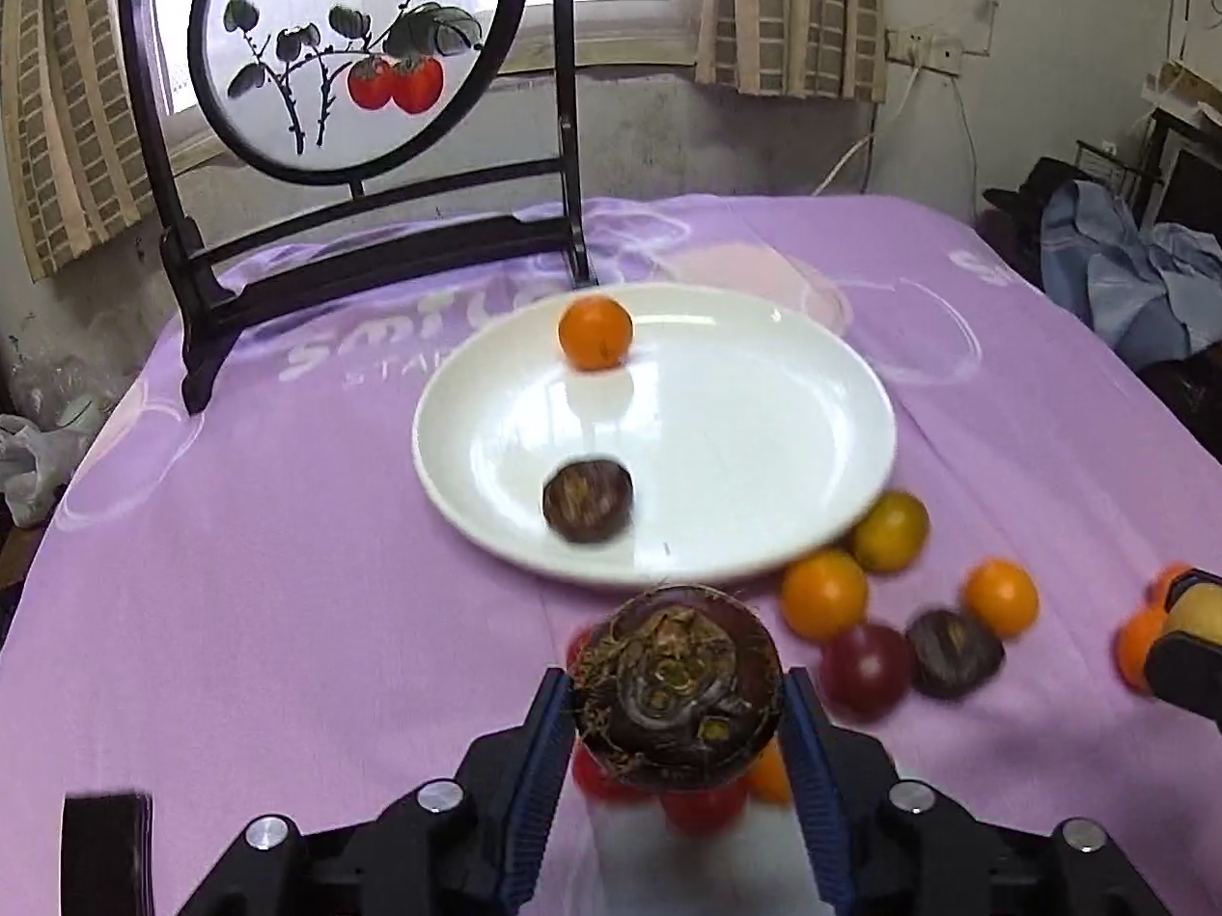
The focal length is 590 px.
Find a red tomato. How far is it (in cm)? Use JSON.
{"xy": [711, 812], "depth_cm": 18.1}
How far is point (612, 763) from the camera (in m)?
0.103
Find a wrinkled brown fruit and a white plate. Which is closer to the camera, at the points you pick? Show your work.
Wrinkled brown fruit: pixel (680, 680), depth ~ 10.6 cm
White plate: pixel (755, 432), depth ~ 32.6 cm
Compare the depths: 10.6 < 32.6
Closer: wrinkled brown fruit
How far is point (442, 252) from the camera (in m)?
0.419
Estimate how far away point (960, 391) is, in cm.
36.1
